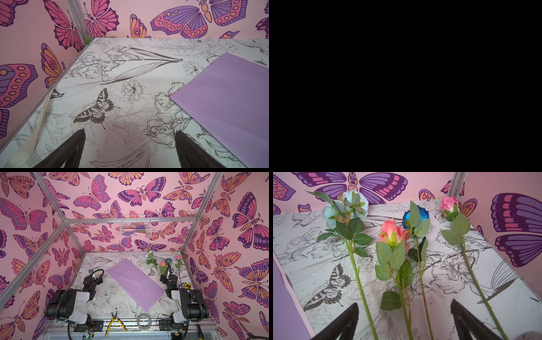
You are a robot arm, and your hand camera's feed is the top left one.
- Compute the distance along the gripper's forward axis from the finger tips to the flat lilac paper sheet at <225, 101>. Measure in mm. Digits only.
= 88
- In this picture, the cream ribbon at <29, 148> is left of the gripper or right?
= left
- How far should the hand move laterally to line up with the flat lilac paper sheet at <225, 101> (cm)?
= 19.4 right
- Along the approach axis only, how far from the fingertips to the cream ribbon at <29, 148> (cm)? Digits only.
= 3.4
